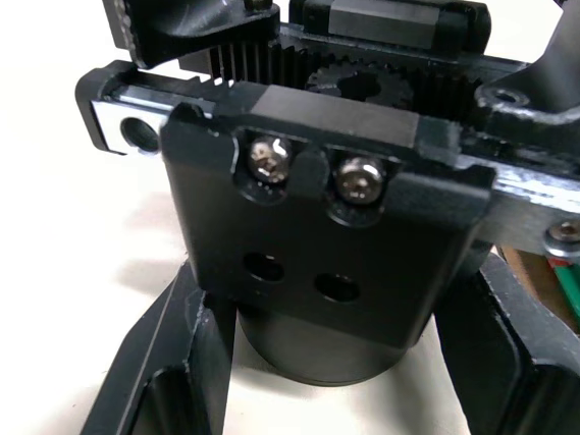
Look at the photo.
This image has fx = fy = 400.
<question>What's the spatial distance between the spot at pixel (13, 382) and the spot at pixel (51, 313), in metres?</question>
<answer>Estimated: 0.017 m.</answer>
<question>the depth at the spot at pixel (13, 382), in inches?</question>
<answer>Somewhere near 3.4 in.</answer>
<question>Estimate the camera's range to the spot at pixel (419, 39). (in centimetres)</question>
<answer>Maybe 6.8 cm.</answer>
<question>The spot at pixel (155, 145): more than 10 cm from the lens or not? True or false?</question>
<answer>false</answer>
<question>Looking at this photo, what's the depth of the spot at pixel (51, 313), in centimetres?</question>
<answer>Around 9.8 cm.</answer>
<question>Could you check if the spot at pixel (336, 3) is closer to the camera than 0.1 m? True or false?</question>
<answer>true</answer>
